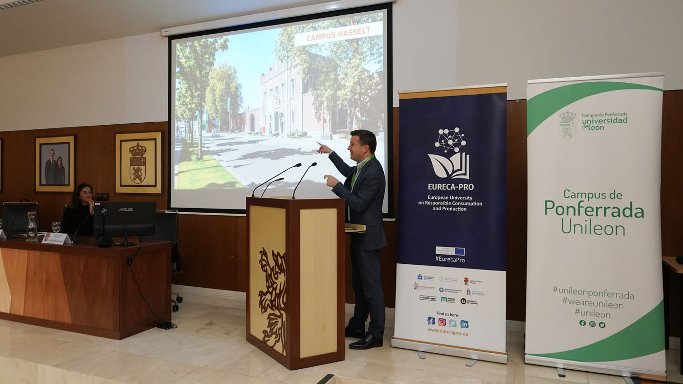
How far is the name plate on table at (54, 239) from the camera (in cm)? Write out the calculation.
Edges: (42, 239), (71, 242)
Actual span across the view: about 26.5 cm
Span in pixels = sqrt((71 - 42)^2 + (242 - 239)^2) = 29 px
Focal length: about 480 px
Depth = focal length * actual span / span in pixels = 480 * 26.5 / 29 = 438.6 cm
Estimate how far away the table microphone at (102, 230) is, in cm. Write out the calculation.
Edges: (100, 207), (108, 247)
Actual span across the view: about 35.0 cm
Span in pixels = sqrt((108 - 100)^2 + (247 - 207)^2) = 41 px
Depth = focal length * actual span / span in pixels = 480 * 35.0 / 41 = 409.8 cm
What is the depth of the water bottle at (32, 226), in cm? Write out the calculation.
Edges: (33, 211), (31, 241)
Actual span across the view: about 29.0 cm
Span in pixels = sqrt((33 - 31)^2 + (241 - 211)^2) = 30 px
Depth = focal length * actual span / span in pixels = 480 * 29.0 / 30 = 464.0 cm
